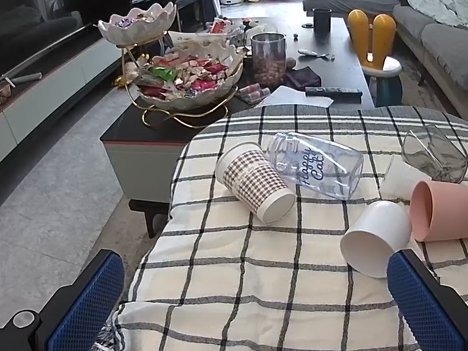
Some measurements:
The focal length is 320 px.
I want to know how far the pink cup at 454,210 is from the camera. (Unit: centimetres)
Roughly 30.5 centimetres.
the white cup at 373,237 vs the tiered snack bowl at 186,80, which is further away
The tiered snack bowl.
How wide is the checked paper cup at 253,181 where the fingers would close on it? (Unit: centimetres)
Roughly 5.6 centimetres.
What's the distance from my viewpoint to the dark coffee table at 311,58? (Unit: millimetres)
Roughly 1081 millimetres.
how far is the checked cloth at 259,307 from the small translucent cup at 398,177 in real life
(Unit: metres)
Roughly 0.239 metres.
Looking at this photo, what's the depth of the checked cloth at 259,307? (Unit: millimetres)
Roughly 303 millimetres.
